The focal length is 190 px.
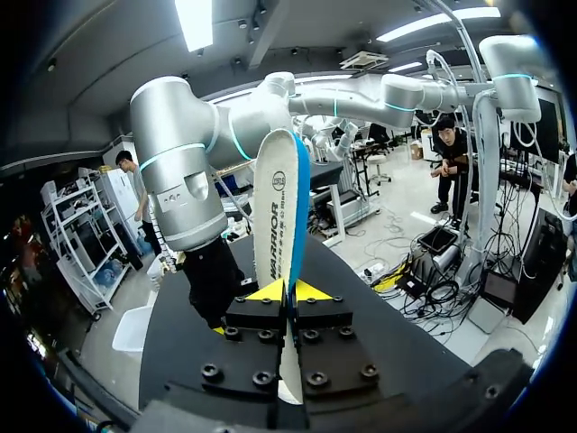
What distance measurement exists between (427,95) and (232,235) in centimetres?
137.4

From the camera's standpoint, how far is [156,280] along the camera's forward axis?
1461mm

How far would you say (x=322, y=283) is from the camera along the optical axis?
0.472m

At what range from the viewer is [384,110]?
18.26 inches

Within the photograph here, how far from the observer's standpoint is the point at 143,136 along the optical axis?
163 mm

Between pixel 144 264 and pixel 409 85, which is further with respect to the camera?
pixel 144 264

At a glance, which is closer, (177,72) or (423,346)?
(423,346)

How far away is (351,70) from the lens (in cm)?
442.2

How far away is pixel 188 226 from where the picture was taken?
201mm

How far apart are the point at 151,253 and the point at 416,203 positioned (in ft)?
14.874

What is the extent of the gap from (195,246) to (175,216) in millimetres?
46

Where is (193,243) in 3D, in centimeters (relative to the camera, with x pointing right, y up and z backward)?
(-11.6, -3.8, -20.6)

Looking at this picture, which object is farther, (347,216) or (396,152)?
(396,152)

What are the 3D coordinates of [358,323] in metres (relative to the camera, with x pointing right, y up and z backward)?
(0.143, -0.233, -0.331)

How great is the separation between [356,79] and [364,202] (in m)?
5.152

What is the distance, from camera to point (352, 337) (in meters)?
0.063

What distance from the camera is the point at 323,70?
13.684ft

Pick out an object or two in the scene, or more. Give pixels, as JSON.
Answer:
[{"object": "insole", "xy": [281, 211]}]
